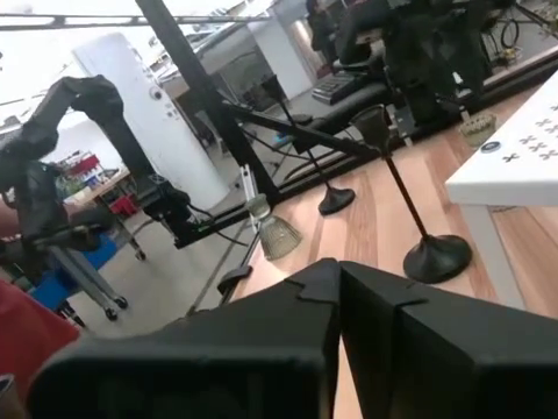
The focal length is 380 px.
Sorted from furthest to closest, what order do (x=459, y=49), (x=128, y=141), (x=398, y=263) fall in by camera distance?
(x=128, y=141) → (x=398, y=263) → (x=459, y=49)

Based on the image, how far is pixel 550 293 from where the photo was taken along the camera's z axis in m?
0.272

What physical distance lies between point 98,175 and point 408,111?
4620mm

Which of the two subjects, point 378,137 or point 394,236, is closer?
point 378,137

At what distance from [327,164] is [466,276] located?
1.703 feet

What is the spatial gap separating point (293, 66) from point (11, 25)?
2.616 m

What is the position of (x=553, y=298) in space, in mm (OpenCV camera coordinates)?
(207, 67, 268)

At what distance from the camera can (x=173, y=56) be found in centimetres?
73.0

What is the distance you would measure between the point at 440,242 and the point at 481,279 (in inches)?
2.48

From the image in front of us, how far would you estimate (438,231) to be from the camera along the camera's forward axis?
420 mm

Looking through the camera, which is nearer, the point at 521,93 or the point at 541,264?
the point at 541,264

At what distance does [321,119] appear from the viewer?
1.049 metres

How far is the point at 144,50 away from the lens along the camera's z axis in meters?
4.318

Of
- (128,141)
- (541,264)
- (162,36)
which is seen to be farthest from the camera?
(128,141)

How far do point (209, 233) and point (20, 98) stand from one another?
12.813ft

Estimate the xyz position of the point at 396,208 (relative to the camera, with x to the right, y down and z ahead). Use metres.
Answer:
(0.166, -0.001, 0.520)

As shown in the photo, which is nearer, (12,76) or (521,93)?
(521,93)

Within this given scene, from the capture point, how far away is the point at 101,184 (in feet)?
14.841

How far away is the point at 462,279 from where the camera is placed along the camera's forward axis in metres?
0.334

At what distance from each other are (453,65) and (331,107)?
780 millimetres

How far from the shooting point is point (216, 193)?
5314mm

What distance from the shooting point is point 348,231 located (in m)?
0.543

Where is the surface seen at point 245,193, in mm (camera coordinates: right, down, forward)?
(-67, -33, 795)
